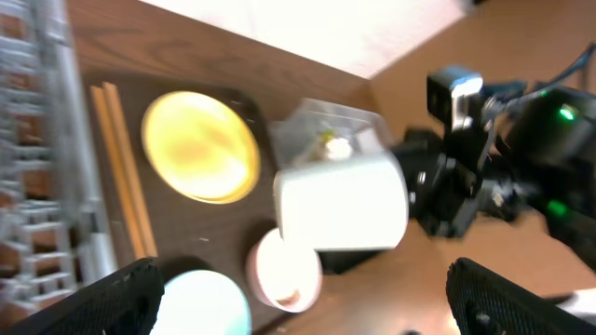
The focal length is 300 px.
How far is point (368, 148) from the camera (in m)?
0.81
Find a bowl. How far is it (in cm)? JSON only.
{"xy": [284, 273], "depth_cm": 48.9}
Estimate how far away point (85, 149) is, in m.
0.27
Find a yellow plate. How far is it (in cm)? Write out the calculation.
Position in the image: (199, 143)
Endpoints: (154, 101), (247, 194)
Size in the image = √((247 − 154)² + (194 − 101)²) = 132 px
Real size ≈ 19.3 cm
Depth = focal length × real size / size in the image = 300 × 19.3 / 132 = 43.9 cm
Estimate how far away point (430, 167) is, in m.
0.24
